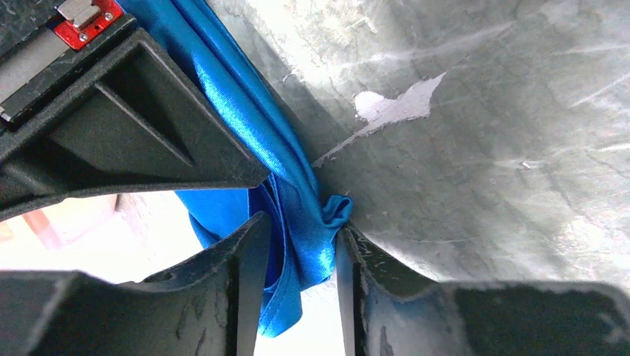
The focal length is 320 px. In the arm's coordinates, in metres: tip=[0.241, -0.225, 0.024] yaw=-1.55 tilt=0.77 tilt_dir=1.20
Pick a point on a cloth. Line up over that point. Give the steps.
Cloth: at (182, 24)
Spot straight below the gripper: (301, 217)
Error right in the picture: about -0.056 m
Error up in the picture: about 0.077 m
Picture right, in the arm's axes = (cos(yaw), sin(yaw)) = (cos(-1.55), sin(-1.55)) = (0.021, -1.000)
Picture up, in the arm's axes = (-sin(yaw), cos(yaw)) = (1.000, 0.021)
Move = error right * picture right + error up * picture up = -0.056 * (0.021, -1.000) + 0.077 * (1.000, 0.021) = (0.076, 0.058) m
Goal = tip + move = (0.241, -0.225) + (0.076, 0.058) = (0.317, -0.167) m
Length of the move = sqrt(0.076^2 + 0.058^2) = 0.096 m
Lined up to begin with (within 0.02 m)? 0.096 >= 0.02, so no
